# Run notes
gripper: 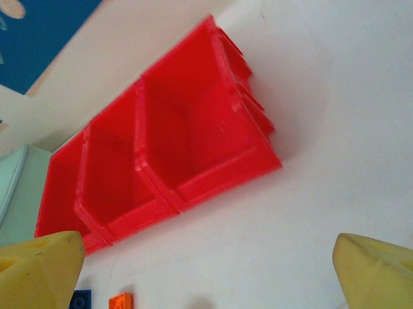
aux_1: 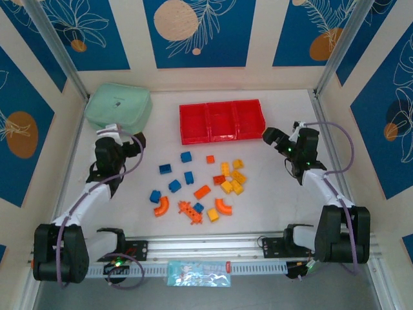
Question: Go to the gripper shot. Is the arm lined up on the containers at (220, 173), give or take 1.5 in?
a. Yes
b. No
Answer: b.

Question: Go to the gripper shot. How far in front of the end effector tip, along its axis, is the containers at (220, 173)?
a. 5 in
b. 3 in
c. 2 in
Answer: a.

